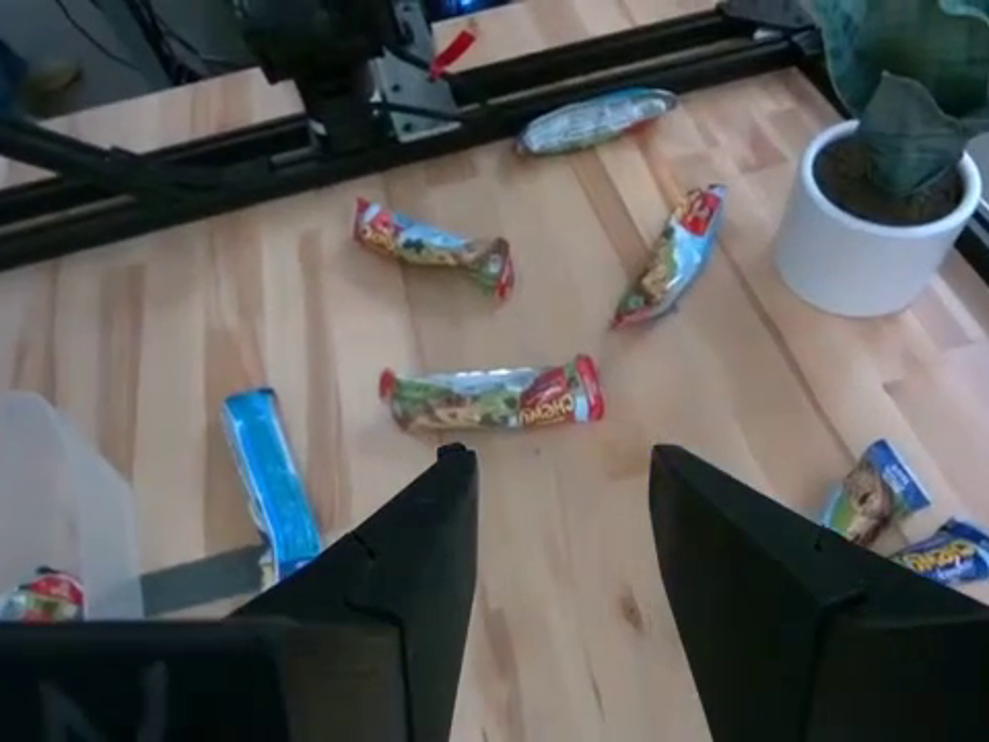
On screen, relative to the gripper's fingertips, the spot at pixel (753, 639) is lower.
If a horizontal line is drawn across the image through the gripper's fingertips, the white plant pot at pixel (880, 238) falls above it.
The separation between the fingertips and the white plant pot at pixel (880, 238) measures 31.7 cm.
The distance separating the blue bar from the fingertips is 29.5 cm.
